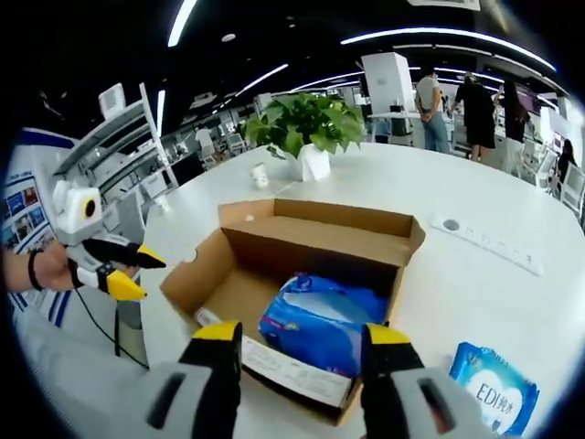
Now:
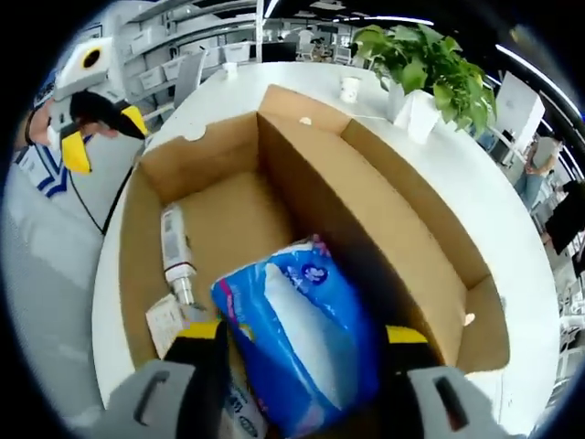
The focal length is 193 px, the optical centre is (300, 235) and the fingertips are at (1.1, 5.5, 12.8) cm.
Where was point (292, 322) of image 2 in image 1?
[312, 305]
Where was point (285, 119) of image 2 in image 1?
[238, 223]
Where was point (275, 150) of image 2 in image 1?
[245, 243]
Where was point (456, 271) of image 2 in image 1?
[391, 234]
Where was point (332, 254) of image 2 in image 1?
[309, 274]
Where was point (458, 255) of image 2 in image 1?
[388, 226]
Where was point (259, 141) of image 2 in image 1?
[230, 244]
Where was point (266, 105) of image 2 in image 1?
[223, 220]
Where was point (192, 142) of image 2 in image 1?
[192, 262]
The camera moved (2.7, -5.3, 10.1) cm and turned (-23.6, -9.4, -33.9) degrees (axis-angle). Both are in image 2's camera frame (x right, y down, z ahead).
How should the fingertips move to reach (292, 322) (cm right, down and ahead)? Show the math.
Match in image 1: (312, 305)
Lens distortion: small
Without the rotation = (312, 305) rotated by (23.6, 9.4, 33.9) degrees = (324, 231)
Disparity in y = 231 - 322 = -91 px
Pixels from centre = 231 - 235 = -4 px
Depth = (focal length · move down - pixels from centre · move ahead) / disparity = (193 · (-5.3) - (-4) · 10.1) / (-91) = (-1022.9 - (-40.4)) / (-91) = -982.5 / (-91) = 10.8 cm
Right of the camera ≈ -0.5 cm
Down from the camera ≈ 5.3 cm
From the fingertips = (right, down, depth) - fingertips = (-0.5, 5.3, 10.8) - (1.1, 5.5, 12.8) = (-1.6, -0.2, -2.0) cm
Between the fingers? yes
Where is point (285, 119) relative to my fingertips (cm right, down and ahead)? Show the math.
Match in image 1: (238, 223)
Lens distortion: significant, but it mostly cancels in the depth
Without the rotation = (238, 223) rotated by (23.6, 9.4, 33.9) degrees = (307, 114)
Disparity in x = 307 - 285 = 22 px
Pixels from centre = 307 - 300 = 7 px
Depth = (focal length · move right - pixels from centre · move ahead) / disparity = (193 · 2.7 - 7 · 10.1) / 22 = (521.1 - 70.7) / 22 = 450.4 / 22 = 20.5 cm
Right of the camera ≈ -1.9 cm
Down from the camera ≈ -14.2 cm
From the fingertips = (right, down, depth) - fingertips = (-1.9, -14.2, 20.5) - (1.1, 5.5, 12.8) = (-3.0, -19.7, 7.7) cm
Between the fingers? no
